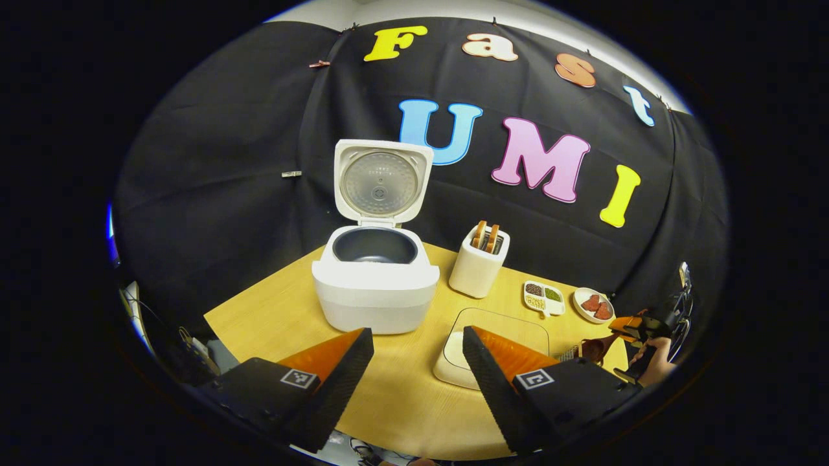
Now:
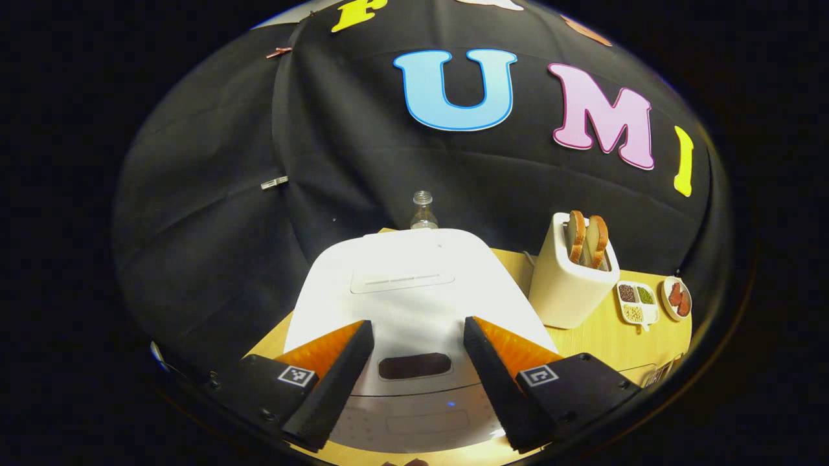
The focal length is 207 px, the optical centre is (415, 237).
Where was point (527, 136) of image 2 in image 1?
[474, 172]
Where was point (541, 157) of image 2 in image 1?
[481, 188]
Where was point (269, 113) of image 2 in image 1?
[300, 119]
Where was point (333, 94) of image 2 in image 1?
[353, 119]
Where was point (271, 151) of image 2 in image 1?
[294, 148]
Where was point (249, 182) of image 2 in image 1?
[273, 169]
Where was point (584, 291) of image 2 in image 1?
[479, 265]
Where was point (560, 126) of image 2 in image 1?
[498, 167]
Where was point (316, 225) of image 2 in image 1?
[315, 214]
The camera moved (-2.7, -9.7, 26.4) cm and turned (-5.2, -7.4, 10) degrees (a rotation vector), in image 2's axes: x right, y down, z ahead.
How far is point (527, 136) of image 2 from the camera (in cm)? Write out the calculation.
In image 1: (474, 172)
Lens distortion: too large to triangulate
Depth by eye ≈ 39.6 cm
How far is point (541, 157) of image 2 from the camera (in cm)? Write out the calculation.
In image 1: (481, 188)
Lens distortion: too large to triangulate
Depth by eye ≈ 41.1 cm
